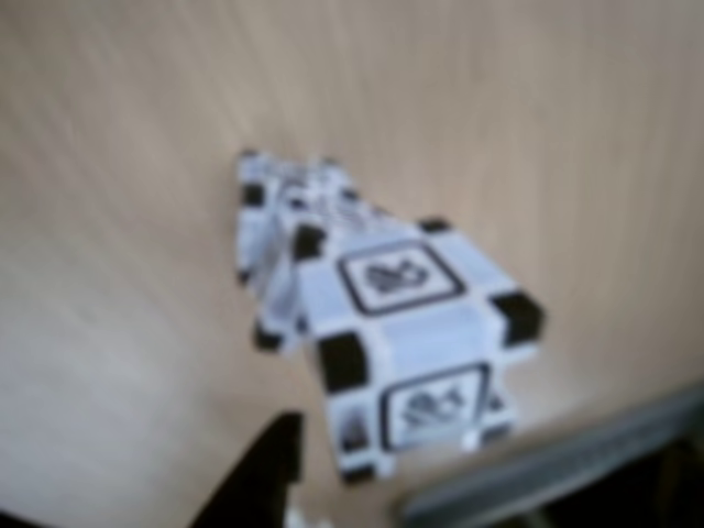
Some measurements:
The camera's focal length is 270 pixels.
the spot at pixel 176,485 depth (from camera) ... 30.3 cm
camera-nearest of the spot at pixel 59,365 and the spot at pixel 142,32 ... the spot at pixel 142,32
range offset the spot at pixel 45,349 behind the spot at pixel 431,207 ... 4.2 cm
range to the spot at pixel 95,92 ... 14.6 cm
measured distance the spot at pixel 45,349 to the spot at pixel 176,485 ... 20.6 cm
